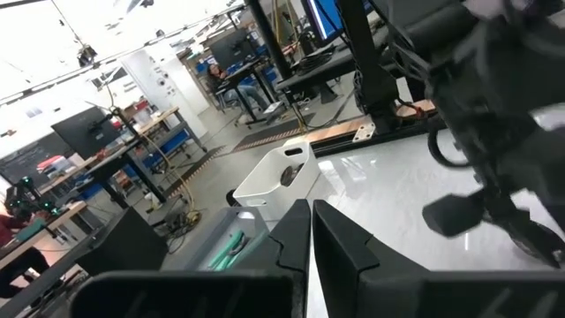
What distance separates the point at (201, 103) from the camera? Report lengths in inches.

In camera coordinates, the point at (201, 103) has a depth of 230.7 inches.

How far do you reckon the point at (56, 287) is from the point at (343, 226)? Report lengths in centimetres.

A string stretched from the point at (56, 287) to the point at (343, 226) would measure 345.8 centimetres.

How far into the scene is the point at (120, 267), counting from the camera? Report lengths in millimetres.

The point at (120, 267) is at a depth of 2160 millimetres.

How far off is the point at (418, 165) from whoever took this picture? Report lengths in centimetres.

Relative to the camera, the point at (418, 165) sits at a depth of 53.6 centimetres.

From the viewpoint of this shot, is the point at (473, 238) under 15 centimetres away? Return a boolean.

false

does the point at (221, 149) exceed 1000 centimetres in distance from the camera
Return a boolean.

false

